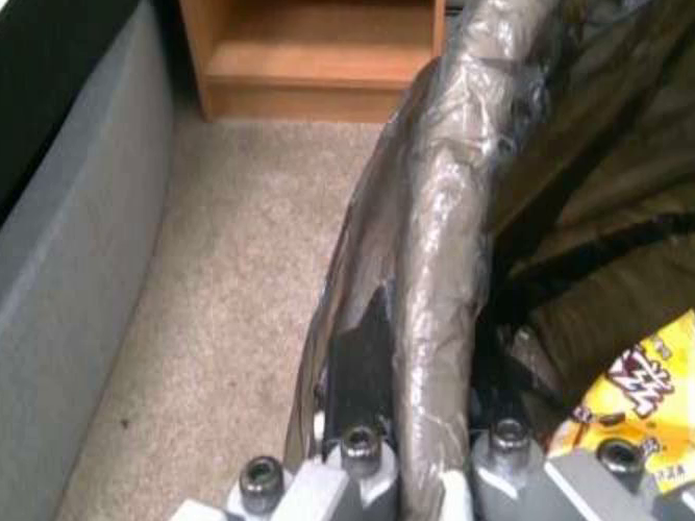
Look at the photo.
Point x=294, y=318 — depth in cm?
66.9

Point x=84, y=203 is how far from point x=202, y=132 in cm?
34.1

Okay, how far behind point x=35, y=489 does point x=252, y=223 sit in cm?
26.6

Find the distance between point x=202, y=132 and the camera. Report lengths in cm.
89.2

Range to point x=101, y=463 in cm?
57.2

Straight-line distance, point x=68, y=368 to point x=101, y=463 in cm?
9.1

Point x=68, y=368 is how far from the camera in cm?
54.9

